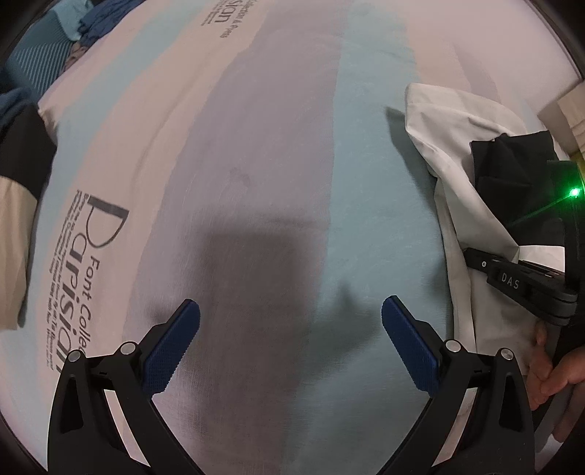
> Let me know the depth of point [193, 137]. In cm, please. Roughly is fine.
19cm.
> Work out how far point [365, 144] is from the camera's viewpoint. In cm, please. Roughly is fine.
About 21cm from the camera.
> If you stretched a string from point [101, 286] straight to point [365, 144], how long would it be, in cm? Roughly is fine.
About 28cm apart.
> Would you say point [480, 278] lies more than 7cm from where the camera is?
yes
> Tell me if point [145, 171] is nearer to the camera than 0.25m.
yes
